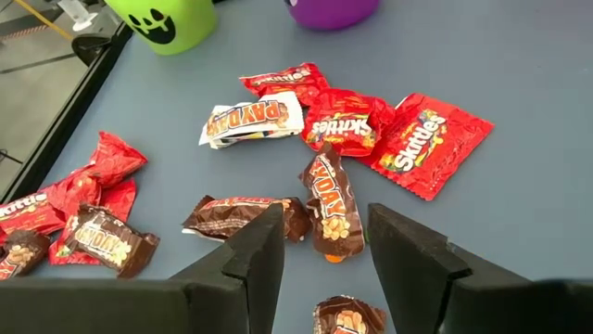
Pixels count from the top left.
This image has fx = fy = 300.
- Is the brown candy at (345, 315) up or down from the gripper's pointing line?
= down
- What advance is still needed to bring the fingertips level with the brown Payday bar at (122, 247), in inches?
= 4.2
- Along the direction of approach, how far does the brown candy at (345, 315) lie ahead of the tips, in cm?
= 3.2
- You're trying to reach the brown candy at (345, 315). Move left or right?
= right
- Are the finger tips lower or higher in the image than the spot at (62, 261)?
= higher
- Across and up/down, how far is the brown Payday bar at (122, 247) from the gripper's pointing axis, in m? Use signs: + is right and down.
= [-0.151, 0.084]
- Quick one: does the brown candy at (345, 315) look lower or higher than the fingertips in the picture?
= lower
